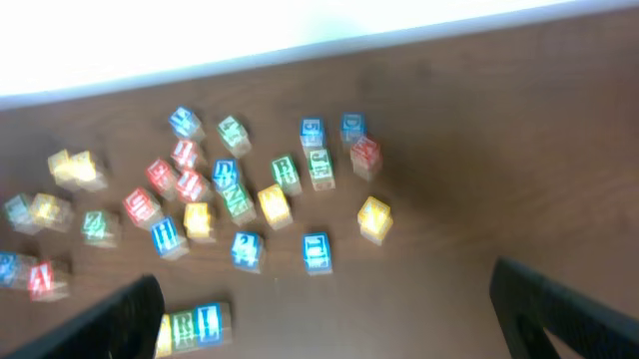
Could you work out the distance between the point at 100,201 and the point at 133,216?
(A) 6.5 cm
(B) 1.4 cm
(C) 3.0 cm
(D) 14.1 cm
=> (A)
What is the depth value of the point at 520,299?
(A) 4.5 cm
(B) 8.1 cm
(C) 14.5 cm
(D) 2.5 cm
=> (B)
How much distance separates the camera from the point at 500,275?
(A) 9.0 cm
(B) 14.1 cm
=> (A)
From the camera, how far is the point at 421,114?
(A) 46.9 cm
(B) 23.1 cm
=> (A)
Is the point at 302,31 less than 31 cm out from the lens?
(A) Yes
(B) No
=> (B)
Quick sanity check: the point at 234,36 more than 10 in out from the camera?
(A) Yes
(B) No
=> (A)
